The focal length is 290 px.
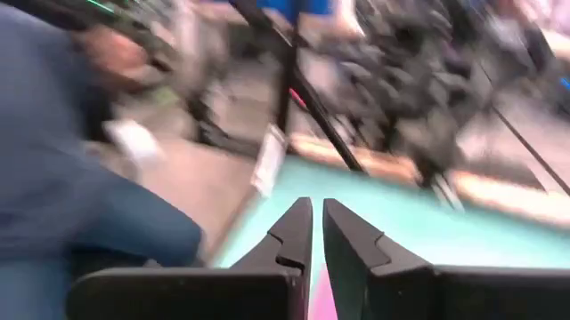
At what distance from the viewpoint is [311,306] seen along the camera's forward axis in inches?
18.11

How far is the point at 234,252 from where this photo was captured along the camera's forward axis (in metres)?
0.517

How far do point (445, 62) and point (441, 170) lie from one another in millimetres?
261

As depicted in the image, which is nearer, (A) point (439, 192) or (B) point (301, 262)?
(B) point (301, 262)

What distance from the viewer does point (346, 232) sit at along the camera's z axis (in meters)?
0.075

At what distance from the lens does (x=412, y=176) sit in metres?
0.715

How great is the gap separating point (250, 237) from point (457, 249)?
0.421 m

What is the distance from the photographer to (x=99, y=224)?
0.459 metres

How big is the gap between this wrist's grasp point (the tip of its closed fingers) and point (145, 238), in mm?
453

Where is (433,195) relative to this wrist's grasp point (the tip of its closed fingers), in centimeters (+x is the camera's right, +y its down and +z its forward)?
(34.8, 6.7, 60.3)

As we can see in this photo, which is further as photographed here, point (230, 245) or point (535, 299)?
point (230, 245)

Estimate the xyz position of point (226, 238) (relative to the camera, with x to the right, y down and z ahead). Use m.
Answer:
(-0.117, 0.147, 0.544)

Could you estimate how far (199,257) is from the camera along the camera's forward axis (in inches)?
19.64

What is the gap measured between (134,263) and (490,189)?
31.25 inches

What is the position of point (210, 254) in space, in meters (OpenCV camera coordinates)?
(-0.138, 0.167, 0.510)

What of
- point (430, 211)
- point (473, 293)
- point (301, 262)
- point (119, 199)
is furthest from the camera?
point (430, 211)

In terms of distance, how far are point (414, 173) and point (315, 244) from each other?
318 millimetres

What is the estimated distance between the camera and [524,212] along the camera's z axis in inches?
26.74

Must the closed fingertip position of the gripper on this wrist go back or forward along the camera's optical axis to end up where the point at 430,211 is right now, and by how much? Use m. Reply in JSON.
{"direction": "forward", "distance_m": 0.568}

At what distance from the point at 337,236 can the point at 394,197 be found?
2.215ft

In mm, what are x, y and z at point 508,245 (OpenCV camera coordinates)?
(472, 183, 611)

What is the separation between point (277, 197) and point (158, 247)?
272 mm

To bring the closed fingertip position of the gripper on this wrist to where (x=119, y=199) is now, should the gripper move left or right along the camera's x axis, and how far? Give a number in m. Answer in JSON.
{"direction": "left", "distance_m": 0.292}

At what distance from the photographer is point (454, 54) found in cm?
50.2

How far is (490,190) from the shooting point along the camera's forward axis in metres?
0.699

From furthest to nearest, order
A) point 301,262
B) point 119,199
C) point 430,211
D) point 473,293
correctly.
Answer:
point 430,211 → point 119,199 → point 301,262 → point 473,293

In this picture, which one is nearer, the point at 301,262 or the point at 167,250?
the point at 301,262
